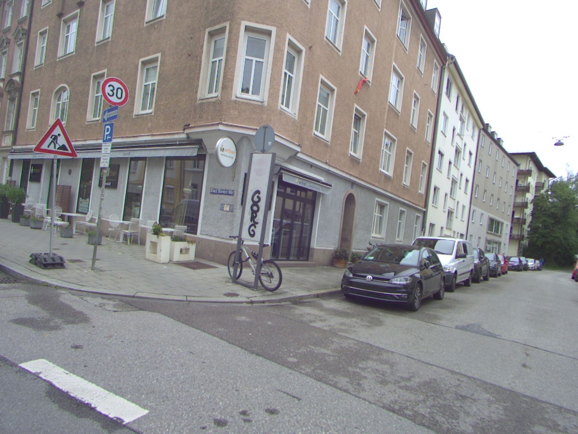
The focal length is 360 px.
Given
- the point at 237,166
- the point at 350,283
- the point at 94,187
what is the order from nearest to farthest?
the point at 350,283 → the point at 237,166 → the point at 94,187

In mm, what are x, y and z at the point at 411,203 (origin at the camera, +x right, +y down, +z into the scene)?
(7654, -776, 22646)

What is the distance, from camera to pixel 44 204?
1803 cm

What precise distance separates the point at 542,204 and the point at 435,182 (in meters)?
46.2

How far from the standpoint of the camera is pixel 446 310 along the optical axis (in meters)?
8.61

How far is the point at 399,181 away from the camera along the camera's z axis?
20917 millimetres

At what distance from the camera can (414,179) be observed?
76.2 ft

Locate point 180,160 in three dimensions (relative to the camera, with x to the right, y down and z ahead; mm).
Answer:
(-3934, -1945, 12803)

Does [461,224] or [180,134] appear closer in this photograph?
[180,134]

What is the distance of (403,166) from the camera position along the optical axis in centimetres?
2127

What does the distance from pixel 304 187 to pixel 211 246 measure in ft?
12.6

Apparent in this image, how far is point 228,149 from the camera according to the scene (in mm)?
9935

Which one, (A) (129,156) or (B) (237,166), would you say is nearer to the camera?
(B) (237,166)

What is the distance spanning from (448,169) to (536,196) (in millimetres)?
44229

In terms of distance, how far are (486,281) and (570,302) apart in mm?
4486

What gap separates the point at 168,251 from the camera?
9.41 meters

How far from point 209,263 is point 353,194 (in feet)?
27.7

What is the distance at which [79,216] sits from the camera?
13407 millimetres

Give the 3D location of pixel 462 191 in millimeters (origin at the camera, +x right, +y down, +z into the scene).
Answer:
(17009, -2405, 35746)

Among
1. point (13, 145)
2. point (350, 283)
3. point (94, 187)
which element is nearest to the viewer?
point (350, 283)

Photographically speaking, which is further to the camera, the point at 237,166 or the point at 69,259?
the point at 237,166

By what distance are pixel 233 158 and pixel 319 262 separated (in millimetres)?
5878

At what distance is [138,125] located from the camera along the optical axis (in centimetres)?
1336
